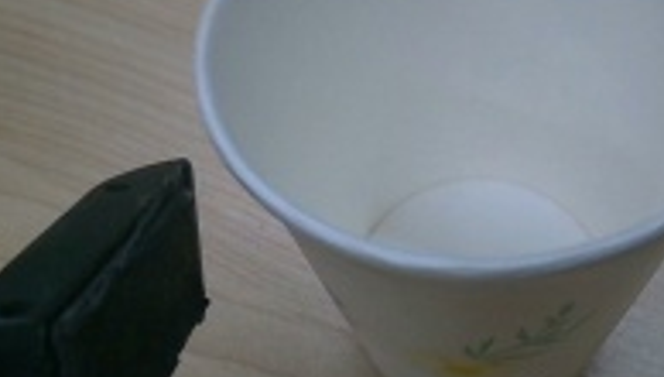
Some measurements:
(1) The point at (8,15) vs the point at (415,289): how much deeper into the scene is the first?
[A] 26.8 centimetres
[B] 14.9 centimetres
Solution: B
(2) quick q: the point at (347,35) farther from cam than the point at (474,183)?
[A] Yes
[B] No
Solution: B
(3) What is the depth value of the point at (662,358)?
[A] 9.9 centimetres
[B] 14.4 centimetres
Solution: B
(4) Say which is nearer to the lens: the point at (176,118) or the point at (467,183).
[A] the point at (467,183)
[B] the point at (176,118)
Solution: A
(5) Using depth, how far is the point at (662,358) from the point at (8,15)?
[A] 20.2 centimetres
[B] 36.8 centimetres
[C] 67.0 centimetres
Solution: A
